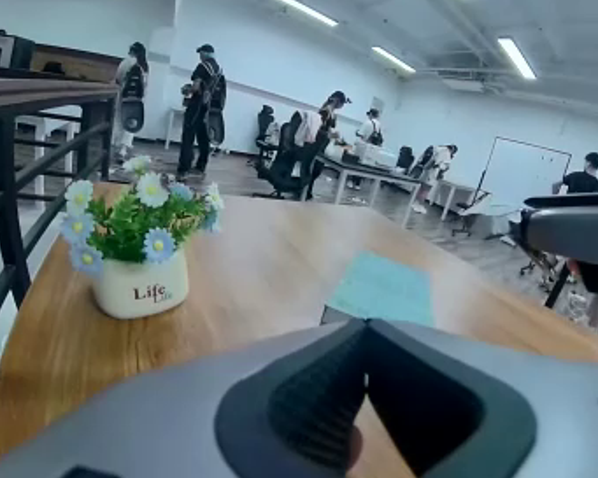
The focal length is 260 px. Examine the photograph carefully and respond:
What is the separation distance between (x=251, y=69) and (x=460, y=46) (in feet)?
13.88

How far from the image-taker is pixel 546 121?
10.257 feet

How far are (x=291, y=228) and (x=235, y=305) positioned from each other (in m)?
0.35

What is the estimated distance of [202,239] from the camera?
556 mm

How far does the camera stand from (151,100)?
426.5cm

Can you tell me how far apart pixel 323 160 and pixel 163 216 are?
2561 millimetres

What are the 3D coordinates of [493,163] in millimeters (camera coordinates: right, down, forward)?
(3064, -1121, 3314)

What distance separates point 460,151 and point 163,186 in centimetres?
574.2

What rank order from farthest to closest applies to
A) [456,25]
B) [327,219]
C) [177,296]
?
[456,25] > [327,219] > [177,296]

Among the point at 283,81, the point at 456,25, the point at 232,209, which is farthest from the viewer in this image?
the point at 283,81

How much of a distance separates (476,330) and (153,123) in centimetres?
554.1

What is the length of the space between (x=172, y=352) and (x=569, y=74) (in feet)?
19.25

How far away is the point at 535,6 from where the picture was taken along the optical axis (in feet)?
5.58

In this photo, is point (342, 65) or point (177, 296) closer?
point (177, 296)

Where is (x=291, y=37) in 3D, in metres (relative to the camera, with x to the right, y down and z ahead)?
(-0.333, -4.127, 4.536)

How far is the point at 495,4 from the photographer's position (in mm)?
2085

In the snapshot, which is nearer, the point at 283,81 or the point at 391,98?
the point at 283,81

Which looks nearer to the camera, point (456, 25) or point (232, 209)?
point (232, 209)

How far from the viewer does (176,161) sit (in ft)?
12.47

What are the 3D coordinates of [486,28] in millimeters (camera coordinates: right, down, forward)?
(2941, -3392, 2689)

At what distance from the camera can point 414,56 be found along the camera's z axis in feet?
15.10

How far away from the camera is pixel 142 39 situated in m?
3.67

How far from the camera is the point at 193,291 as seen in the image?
405mm
